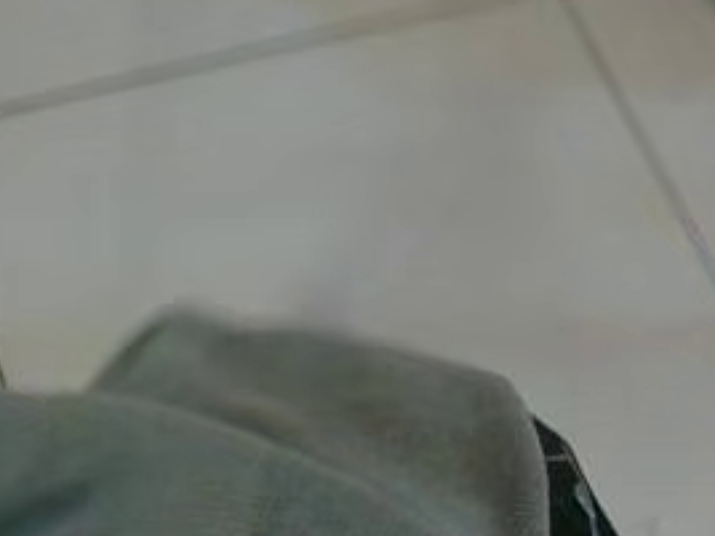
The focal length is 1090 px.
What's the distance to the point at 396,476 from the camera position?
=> About 92 mm.
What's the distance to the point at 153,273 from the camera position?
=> About 802 mm.
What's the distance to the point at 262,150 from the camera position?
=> About 850 mm.
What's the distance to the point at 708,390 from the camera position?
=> About 876 mm.
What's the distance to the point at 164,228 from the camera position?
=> About 815 mm.
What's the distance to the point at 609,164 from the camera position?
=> About 926 mm.
